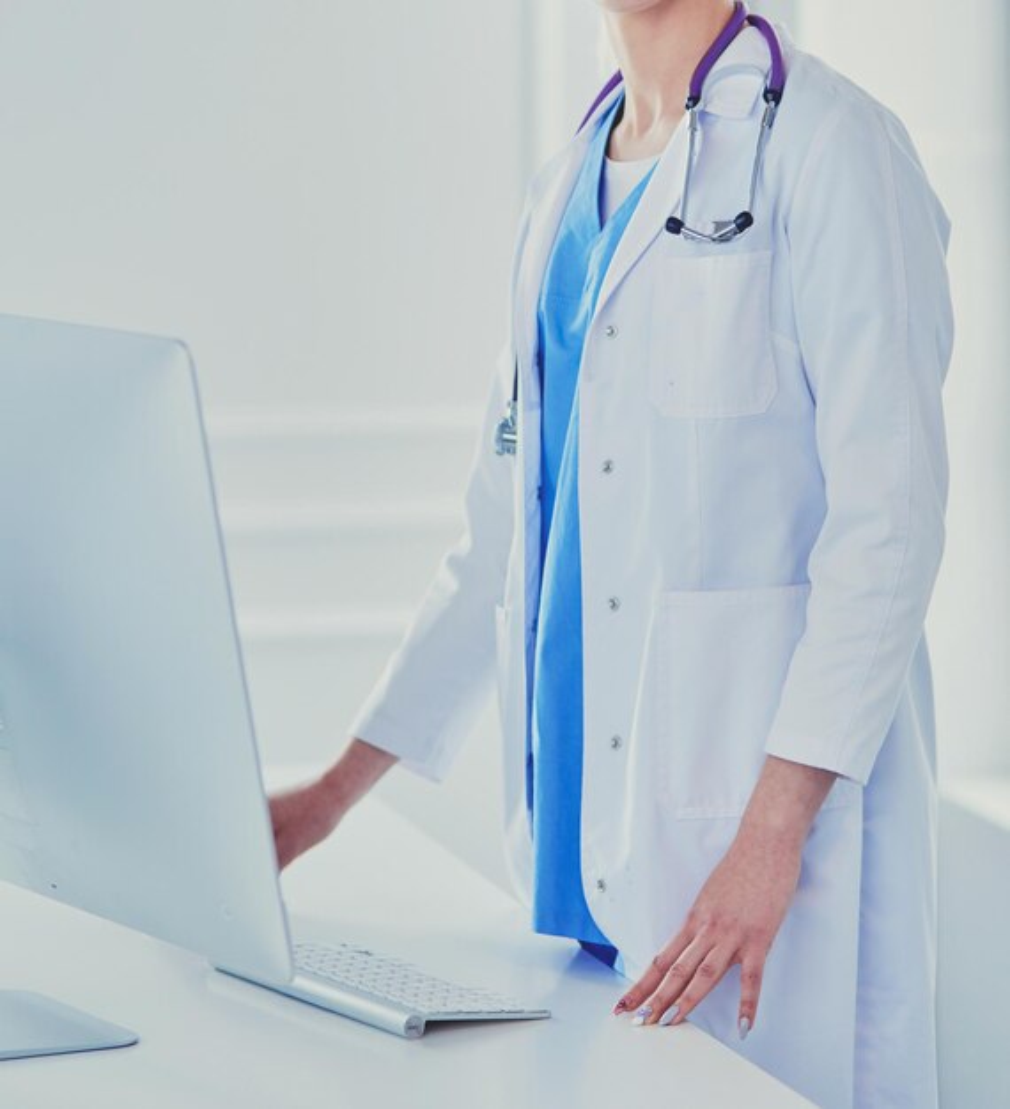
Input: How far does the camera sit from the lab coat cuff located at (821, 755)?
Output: ~2.16 metres
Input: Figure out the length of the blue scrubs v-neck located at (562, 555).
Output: ~0.72 metres
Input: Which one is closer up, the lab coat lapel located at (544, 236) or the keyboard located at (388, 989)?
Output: the keyboard
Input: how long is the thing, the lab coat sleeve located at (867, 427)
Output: ~0.53 metres
